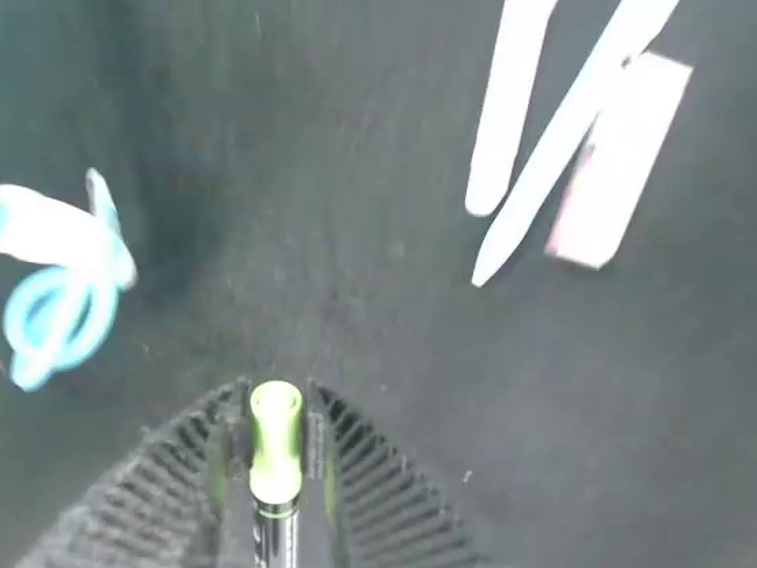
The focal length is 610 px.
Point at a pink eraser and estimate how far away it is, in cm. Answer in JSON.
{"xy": [614, 164], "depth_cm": 20.2}
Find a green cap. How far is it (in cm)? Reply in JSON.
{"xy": [273, 437], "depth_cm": 12.4}
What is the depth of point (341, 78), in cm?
19.9
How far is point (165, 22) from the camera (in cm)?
19.5
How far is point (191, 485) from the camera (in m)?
0.098
